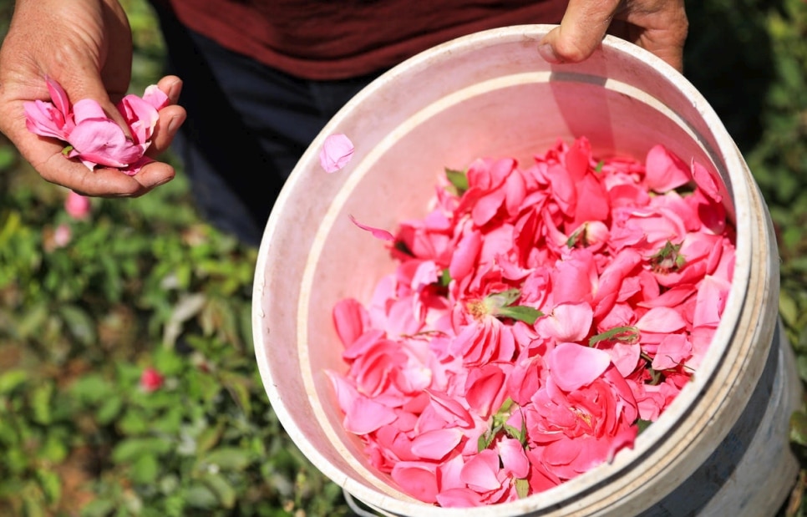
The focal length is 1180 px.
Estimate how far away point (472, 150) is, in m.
0.823
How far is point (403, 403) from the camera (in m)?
0.752
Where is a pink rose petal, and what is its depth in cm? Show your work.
Pixel: (576, 365)
Opposite edges: (549, 368), (610, 361)
Apparent size = sqrt((610 - 549)^2 + (368 - 361)^2) = 61 px
Actual size: about 3.4 cm
Distance = focal length * actual size / apparent size = 1180 * 3.4 / 61 = 65.8 cm
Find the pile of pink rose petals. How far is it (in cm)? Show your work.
Pixel: (532, 321)
Opposite edges: (365, 448), (716, 181)
Apparent size = sqrt((716 - 365)^2 + (448 - 181)^2) = 441 px
Actual size: about 27.0 cm
Distance = focal length * actual size / apparent size = 1180 * 27.0 / 441 = 72.2 cm
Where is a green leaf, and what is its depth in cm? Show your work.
Pixel: (616, 335)
Opposite edges: (588, 340), (638, 331)
Apparent size = sqrt((638 - 588)^2 + (340 - 331)^2) = 51 px
Actual size: about 2.9 cm
Distance = focal length * actual size / apparent size = 1180 * 2.9 / 51 = 67.1 cm
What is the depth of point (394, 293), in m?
0.812
